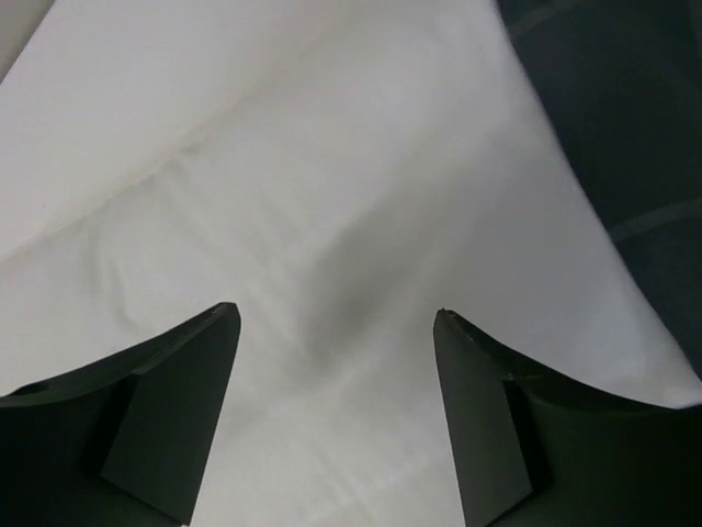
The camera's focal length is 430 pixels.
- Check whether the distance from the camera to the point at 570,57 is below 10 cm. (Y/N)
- N.
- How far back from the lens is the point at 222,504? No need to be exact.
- Looks like 24 cm.
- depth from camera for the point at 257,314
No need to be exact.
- Roughly 23 cm.
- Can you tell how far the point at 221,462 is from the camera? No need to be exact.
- Estimated at 24 cm.
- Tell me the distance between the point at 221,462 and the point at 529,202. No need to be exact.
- I'd say 21 cm.
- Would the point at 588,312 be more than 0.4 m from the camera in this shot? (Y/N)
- N.
